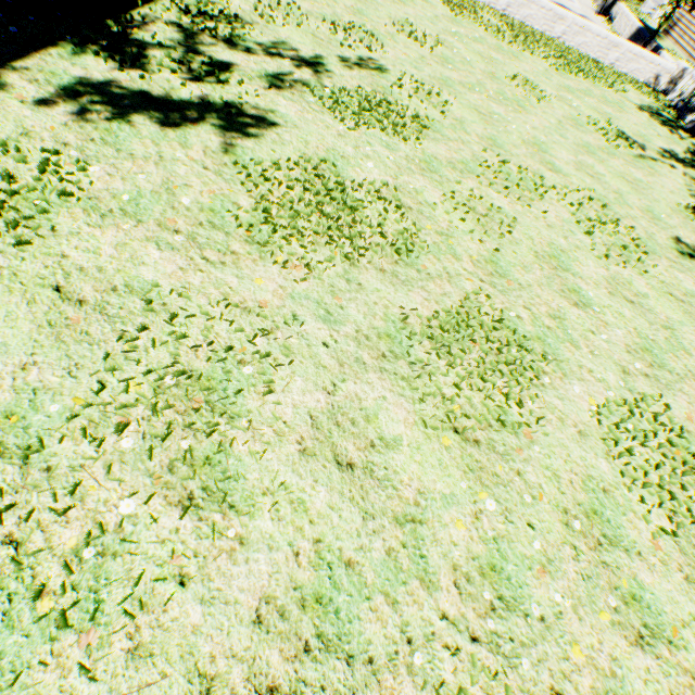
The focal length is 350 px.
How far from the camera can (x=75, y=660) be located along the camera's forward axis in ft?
6.72

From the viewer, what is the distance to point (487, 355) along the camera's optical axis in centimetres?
414

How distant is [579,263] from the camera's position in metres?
5.90

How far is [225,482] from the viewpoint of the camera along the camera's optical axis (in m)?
2.74

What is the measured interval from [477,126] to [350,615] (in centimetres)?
895

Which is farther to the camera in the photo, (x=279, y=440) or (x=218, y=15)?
(x=218, y=15)

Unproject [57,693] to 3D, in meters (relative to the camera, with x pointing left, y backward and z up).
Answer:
(1.64, -1.97, -1.96)

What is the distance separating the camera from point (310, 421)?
10.4 ft

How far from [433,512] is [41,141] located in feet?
19.0

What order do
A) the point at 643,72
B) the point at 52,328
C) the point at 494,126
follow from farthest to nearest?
the point at 643,72 > the point at 494,126 > the point at 52,328

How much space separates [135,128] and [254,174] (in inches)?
63.8

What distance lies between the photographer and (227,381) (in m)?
3.16

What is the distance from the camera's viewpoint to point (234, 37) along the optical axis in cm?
655

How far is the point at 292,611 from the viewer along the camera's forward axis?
2.45 meters

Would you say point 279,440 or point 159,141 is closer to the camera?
point 279,440

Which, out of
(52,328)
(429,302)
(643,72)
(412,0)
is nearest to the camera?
(52,328)

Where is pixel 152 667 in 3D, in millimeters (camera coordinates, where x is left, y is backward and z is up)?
(1191, -2123, -1954)

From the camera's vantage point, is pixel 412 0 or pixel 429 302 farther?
pixel 412 0

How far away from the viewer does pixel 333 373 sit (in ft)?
11.5

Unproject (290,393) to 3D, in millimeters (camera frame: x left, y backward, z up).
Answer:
(536, -3270, -434)

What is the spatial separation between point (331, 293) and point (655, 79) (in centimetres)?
1963

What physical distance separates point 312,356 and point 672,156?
13714 millimetres

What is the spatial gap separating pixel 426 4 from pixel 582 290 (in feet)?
39.7
